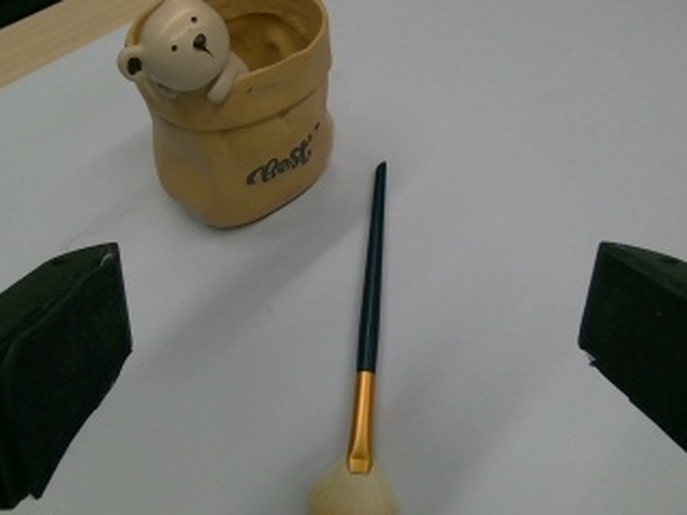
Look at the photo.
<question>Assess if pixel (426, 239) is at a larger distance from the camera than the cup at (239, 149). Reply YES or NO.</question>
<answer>YES</answer>
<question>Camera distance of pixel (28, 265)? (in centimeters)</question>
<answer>20.5 centimeters</answer>
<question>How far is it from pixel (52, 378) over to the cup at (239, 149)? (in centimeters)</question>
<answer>12.6 centimeters</answer>
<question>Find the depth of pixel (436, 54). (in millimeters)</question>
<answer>286 millimeters</answer>
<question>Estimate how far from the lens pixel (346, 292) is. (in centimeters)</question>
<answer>20.0 centimeters</answer>
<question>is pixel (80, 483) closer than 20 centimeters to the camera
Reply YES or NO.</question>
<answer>YES</answer>
